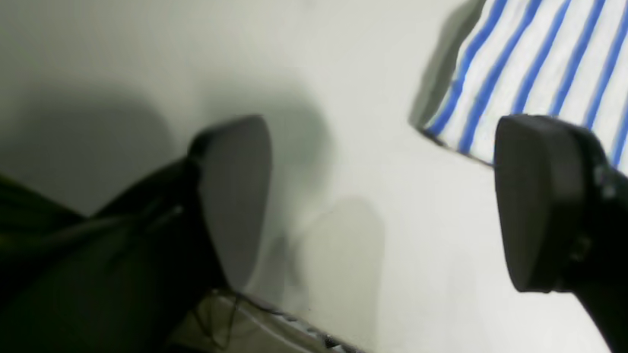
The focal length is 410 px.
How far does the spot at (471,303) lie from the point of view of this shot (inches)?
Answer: Approximately 6.5 inches.
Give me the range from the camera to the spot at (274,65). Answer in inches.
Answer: Approximately 7.4 inches.
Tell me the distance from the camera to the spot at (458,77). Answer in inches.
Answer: Approximately 7.3 inches.
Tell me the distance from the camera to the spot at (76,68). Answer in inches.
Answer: Approximately 7.5 inches.
